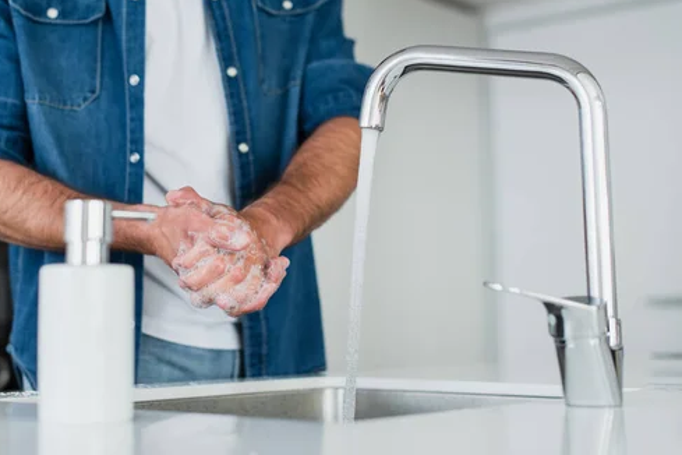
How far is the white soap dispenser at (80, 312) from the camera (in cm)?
67.6
